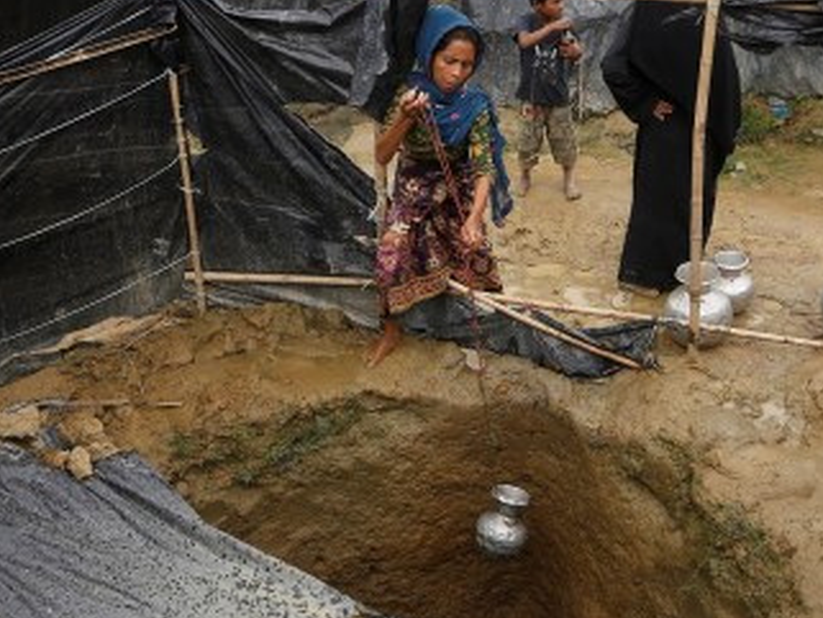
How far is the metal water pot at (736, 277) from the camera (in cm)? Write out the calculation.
Endpoints: (727, 248), (743, 313)
Actual size ~ 33.9 cm
Size in pixels = sqrt((743 - 727)**2 + (313 - 248)**2) = 67 px
Focal length ~ 980 px
Distance from the camera = focal length * actual size / size in pixels = 980 * 33.9 / 67 = 495.9 cm
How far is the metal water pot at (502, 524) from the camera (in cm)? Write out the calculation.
Endpoints: (502, 483), (502, 556)
Actual size ~ 33.2 cm
Size in pixels = 556 - 483 = 73 px
Distance from the camera = focal length * actual size / size in pixels = 980 * 33.2 / 73 = 445.7 cm
